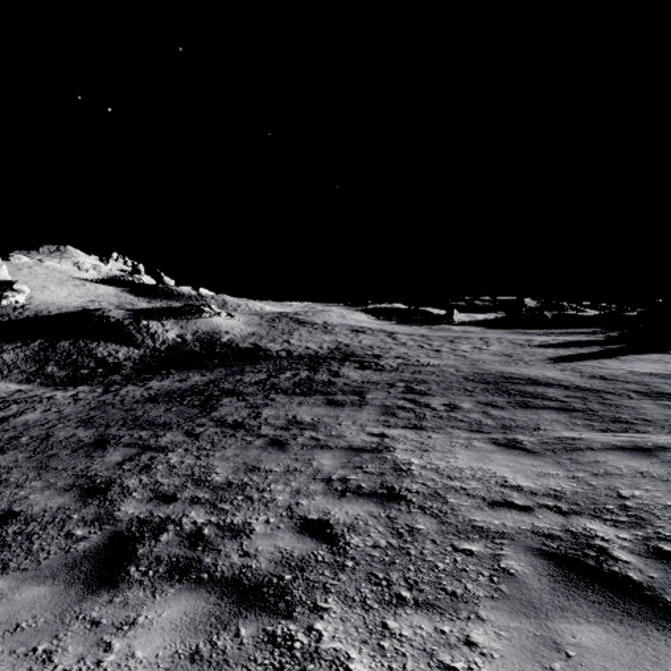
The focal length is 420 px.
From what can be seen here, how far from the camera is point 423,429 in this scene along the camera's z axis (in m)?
8.85

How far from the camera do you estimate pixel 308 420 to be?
10.2 m

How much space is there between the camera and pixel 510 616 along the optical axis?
2.79m

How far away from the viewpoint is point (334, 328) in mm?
45669

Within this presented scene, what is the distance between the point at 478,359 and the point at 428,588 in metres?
19.6

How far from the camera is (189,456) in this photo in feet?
25.1

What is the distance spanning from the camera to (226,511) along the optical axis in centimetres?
504

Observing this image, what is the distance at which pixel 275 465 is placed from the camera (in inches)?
267

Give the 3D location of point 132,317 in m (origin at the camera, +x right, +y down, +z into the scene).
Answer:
(-19.85, -1.76, 41.23)

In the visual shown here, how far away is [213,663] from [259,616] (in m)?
0.51

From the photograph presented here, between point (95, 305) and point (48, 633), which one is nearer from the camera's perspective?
point (48, 633)

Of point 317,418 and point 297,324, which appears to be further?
point 297,324

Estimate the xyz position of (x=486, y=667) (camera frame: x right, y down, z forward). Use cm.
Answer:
(80, 177, 234)

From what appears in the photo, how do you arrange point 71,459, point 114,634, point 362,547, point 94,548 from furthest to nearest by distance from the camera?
point 71,459 → point 94,548 → point 362,547 → point 114,634

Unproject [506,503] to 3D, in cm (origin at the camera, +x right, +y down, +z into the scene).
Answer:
(181, 178, 456)

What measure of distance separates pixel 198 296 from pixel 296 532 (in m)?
75.6

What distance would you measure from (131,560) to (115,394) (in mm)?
15370

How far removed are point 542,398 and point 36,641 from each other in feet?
38.7

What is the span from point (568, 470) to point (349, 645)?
14.1 feet

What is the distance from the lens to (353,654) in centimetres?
253

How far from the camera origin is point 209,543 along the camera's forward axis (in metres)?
4.26

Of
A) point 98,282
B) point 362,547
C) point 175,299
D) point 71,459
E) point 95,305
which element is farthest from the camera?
point 98,282

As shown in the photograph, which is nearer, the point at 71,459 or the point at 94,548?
the point at 94,548
